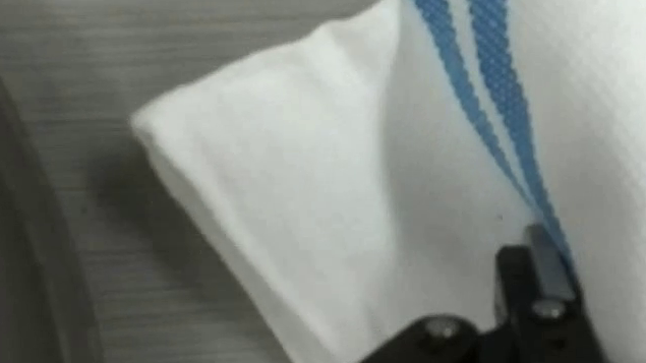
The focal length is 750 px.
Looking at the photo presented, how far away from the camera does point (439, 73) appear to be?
154mm

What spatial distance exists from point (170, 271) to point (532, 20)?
0.376 ft

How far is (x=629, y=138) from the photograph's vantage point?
117 mm

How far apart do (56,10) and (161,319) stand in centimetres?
8.0

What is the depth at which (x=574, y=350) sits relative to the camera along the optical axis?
0.363 ft

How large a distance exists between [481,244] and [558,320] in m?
0.040

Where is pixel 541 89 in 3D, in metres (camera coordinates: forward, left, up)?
(0.129, -0.039, 0.016)

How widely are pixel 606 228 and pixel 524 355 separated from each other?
2.7 centimetres

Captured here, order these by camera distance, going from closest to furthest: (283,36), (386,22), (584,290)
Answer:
(584,290) → (386,22) → (283,36)

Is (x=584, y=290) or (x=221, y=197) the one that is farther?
(x=221, y=197)

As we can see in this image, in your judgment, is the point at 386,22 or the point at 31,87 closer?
the point at 386,22

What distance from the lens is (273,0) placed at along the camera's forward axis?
0.602 ft

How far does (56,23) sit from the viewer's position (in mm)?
189

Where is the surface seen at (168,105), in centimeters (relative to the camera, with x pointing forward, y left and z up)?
(17.3, 3.3, 1.7)

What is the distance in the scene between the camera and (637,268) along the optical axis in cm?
11.5

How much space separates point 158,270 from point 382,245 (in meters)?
0.060

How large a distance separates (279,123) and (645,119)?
8.4 centimetres

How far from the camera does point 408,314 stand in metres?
0.178

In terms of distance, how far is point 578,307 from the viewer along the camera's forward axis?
12.6cm

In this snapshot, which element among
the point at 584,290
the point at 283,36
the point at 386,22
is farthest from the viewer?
the point at 283,36

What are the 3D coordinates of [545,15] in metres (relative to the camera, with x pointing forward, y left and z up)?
(0.129, -0.039, 0.030)

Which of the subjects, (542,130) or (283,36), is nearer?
(542,130)

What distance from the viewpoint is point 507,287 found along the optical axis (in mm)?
133
